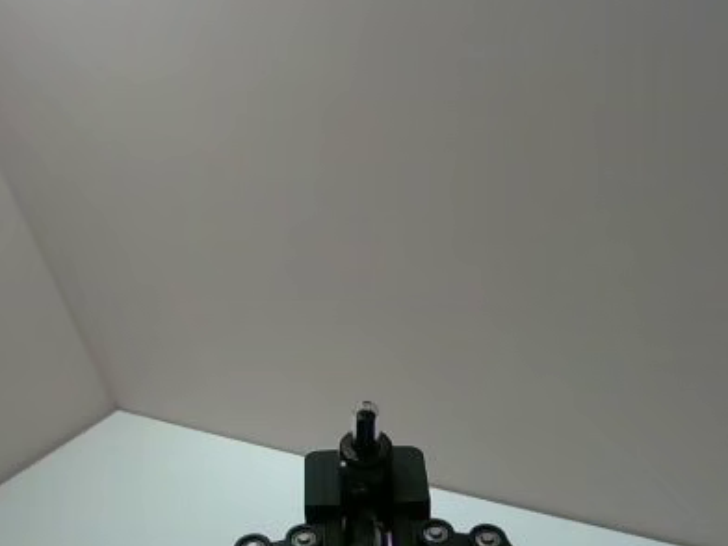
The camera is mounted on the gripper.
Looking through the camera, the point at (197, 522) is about 27 inches away.
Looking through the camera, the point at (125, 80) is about 25 inches away.
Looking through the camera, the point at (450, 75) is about 17 inches away.
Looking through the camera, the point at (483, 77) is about 16 inches away.
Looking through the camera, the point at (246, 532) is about 25 inches away.
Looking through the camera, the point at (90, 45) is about 25 inches away.
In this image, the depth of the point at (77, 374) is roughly 37 inches.
